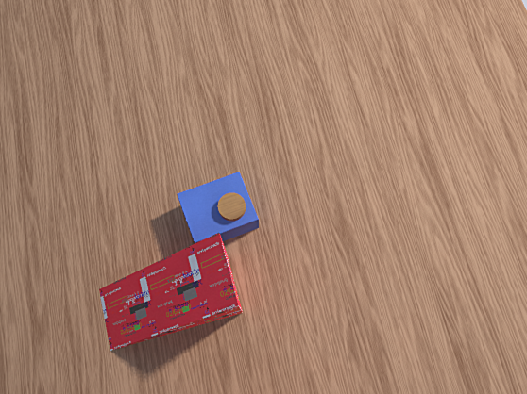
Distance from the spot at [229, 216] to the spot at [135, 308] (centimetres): 11.8
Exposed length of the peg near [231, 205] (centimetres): 0.7
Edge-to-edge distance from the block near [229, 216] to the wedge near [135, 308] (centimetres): 1.1
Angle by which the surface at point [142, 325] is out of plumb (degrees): 55
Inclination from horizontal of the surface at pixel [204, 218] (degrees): 0
